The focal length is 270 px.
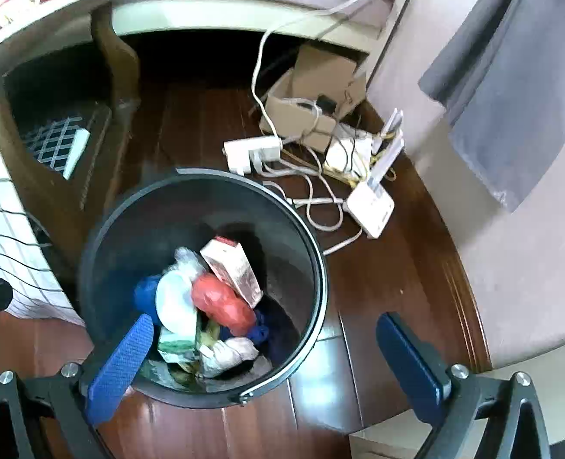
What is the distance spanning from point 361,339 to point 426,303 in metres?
0.201

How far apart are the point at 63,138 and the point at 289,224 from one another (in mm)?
605

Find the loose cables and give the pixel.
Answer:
[316, 198]

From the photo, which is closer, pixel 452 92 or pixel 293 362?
pixel 293 362

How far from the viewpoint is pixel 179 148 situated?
2.029 ft

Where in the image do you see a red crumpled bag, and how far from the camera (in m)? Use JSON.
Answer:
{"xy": [223, 304], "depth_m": 0.350}

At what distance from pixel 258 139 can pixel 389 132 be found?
41.8cm

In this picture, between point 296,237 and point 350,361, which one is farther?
point 350,361

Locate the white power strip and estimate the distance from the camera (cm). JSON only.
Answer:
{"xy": [253, 151], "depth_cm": 59.2}

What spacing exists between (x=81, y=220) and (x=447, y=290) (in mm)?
787

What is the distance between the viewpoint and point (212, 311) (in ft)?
1.144

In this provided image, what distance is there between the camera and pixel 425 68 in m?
0.559

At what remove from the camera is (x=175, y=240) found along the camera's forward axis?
1.148ft

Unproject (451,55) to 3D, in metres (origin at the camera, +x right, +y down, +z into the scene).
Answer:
(0.305, -0.309, 0.322)

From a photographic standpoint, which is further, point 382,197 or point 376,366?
point 382,197

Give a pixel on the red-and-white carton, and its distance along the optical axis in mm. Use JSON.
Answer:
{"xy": [233, 269], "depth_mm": 348}

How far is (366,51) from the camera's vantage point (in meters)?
0.688

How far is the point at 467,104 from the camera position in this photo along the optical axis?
33.0 centimetres

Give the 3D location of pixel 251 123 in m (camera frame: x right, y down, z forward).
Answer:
(-0.087, -0.306, 0.723)

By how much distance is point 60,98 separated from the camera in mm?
484

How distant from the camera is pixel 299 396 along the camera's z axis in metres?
0.392

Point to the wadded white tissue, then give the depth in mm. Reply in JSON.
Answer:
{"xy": [233, 351], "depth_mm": 322}
